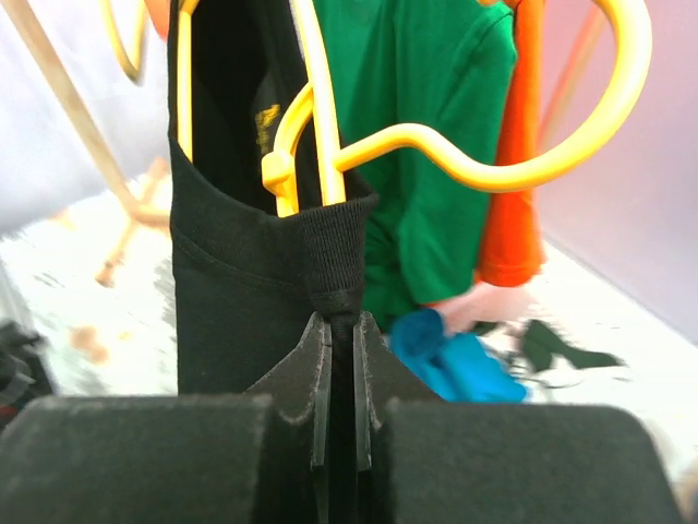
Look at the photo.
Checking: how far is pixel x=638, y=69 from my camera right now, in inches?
3.7

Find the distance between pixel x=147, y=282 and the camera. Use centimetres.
64.8

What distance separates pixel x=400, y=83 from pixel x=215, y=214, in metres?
0.273

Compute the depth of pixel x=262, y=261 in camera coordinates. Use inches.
6.1

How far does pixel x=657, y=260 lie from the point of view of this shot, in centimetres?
60.3

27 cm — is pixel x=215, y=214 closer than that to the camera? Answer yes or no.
Yes

